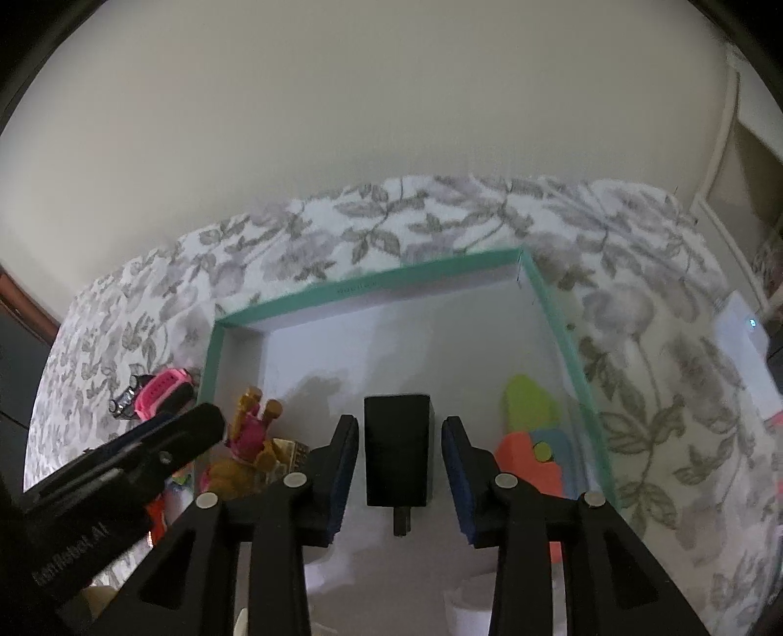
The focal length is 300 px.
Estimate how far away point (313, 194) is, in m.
0.309
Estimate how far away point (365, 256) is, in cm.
24.1
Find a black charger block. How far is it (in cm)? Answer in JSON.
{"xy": [398, 422], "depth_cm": 12.8}
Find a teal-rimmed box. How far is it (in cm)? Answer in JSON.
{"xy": [586, 433], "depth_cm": 12.9}
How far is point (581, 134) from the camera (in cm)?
22.7
